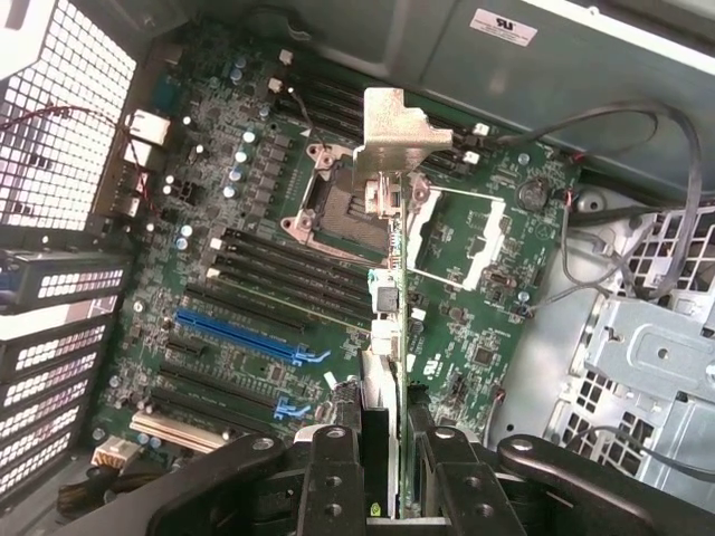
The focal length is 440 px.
Depth comparison between the spot at pixel column 641, row 243 and the spot at pixel column 622, row 312: which is farther?
Answer: The spot at pixel column 641, row 243.
Depth comparison between the motherboard @ column 258, row 279 and the spot at pixel column 84, row 31: which is farther?
Answer: The motherboard @ column 258, row 279.
Depth comparison between the CPU socket @ column 335, row 200 and the spot at pixel column 21, row 355: which is farther?
Answer: The CPU socket @ column 335, row 200.
Depth comparison between the spot at pixel column 189, row 222 and the spot at pixel column 547, row 63: which is farther?
Answer: The spot at pixel column 189, row 222.
What's the camera depth reading for the spot at pixel column 47, row 345? [inches]
Answer: 9.7 inches.
What distance is there between the CPU socket @ column 335, row 200 and the motherboard @ column 258, row 279? [inches]
Answer: 3.1 inches.
